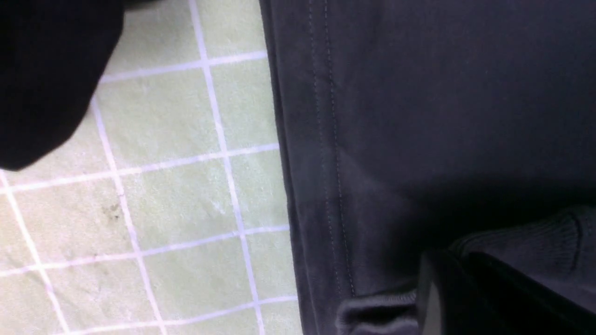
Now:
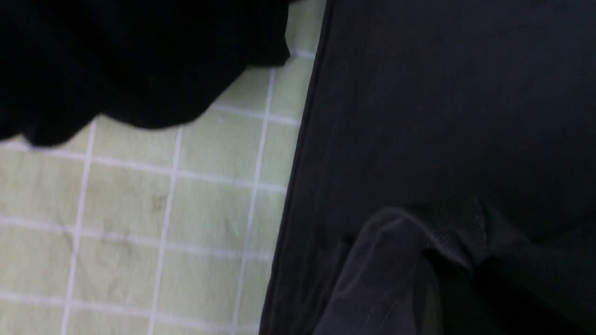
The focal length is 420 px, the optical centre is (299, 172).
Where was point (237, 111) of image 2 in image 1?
[161, 68]
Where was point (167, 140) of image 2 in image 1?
[88, 137]
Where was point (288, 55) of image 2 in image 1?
out of view
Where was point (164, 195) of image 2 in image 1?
[115, 202]
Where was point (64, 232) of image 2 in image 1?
[26, 273]
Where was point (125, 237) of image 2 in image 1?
[94, 258]
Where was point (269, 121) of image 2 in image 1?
[211, 67]
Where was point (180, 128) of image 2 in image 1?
[98, 117]
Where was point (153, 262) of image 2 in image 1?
[138, 273]
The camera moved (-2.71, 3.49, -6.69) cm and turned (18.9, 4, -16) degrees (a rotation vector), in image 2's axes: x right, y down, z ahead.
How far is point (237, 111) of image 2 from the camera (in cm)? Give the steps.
Same point in image 1: (161, 68)
Lens distortion: small
With the camera's turn undone = (161, 68) rotated by (-18.9, -4, 16) degrees = (149, 169)
Parallax in x = 149 - 237 = -88 px
Pixels from centre = 149 - 299 = -150 px
Depth = (focal length * move right - pixels from centre * move ahead) / parallax = (420 * (-2.71) - (-150) * (-6.69)) / (-88) = (-1138.2 - 1003.5) / (-88) = -2141.7 / (-88) = 24.3 cm
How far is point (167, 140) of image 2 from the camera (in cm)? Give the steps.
Same point in image 1: (88, 137)
Lens distortion: small
With the camera's turn undone = (88, 137) rotated by (-18.9, -4, 16) degrees = (48, 213)
Parallax in x = 48 - 167 = -119 px
Pixels from centre = 48 - 299 = -251 px
Depth = (focal length * move right - pixels from centre * move ahead) / parallax = (420 * (-2.71) - (-251) * (-6.69)) / (-119) = (-1138.2 - 1679.19) / (-119) = -2817.39 / (-119) = 23.7 cm
